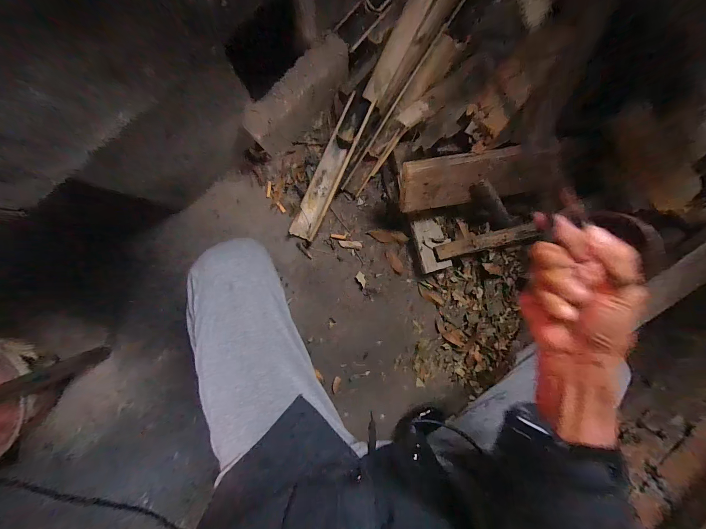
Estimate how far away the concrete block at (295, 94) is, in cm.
58.5
